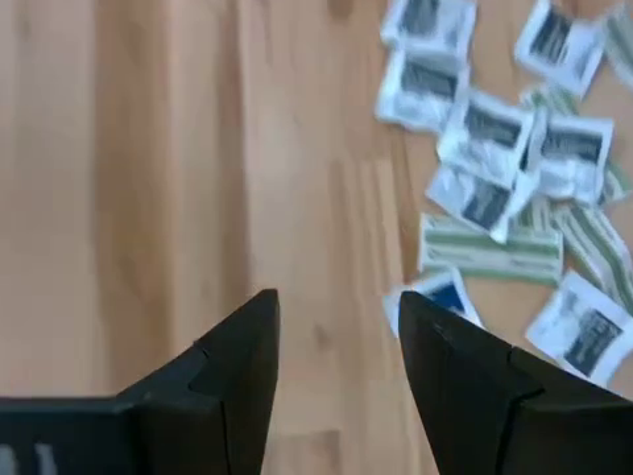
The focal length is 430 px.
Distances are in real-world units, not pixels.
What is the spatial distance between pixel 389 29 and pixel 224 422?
273 mm

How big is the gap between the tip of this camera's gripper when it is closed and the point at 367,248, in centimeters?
14.1

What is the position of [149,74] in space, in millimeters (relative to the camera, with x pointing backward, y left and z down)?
(-247, 98, -95)

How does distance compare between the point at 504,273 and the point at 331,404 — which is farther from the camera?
the point at 504,273

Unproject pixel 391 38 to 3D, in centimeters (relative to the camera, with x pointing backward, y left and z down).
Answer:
(-27.0, -4.7, -12.5)

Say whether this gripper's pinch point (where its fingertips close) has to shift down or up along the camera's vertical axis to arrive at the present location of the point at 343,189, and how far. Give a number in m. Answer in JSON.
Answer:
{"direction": "up", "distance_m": 0.048}

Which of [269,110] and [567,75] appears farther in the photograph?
[567,75]

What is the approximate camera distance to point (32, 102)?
236mm

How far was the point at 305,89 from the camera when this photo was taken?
259 mm

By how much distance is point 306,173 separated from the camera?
25.1 cm

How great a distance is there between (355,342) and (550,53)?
0.227 metres

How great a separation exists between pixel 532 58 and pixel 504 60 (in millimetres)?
19

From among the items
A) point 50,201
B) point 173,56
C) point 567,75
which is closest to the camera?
point 50,201

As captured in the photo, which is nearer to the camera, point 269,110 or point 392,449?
point 392,449

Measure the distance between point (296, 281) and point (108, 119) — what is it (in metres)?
0.141

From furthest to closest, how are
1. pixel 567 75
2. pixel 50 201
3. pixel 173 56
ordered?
pixel 567 75 → pixel 173 56 → pixel 50 201

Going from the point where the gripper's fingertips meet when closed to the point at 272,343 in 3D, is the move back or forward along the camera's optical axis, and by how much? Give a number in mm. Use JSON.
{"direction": "back", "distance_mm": 21}

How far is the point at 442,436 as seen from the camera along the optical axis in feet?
0.272

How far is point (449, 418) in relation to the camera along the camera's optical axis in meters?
0.080

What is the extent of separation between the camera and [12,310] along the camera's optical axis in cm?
21.8

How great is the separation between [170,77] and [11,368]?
7.09 inches

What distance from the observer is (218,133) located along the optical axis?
0.812 feet

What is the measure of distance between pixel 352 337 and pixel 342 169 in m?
0.097

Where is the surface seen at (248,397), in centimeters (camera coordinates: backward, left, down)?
(-6.8, 1.1, 2.6)

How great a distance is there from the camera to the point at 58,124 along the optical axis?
0.236 m

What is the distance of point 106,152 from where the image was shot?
0.778 feet

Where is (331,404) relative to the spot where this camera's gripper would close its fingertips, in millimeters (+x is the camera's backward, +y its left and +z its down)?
(-123, 0, 71)
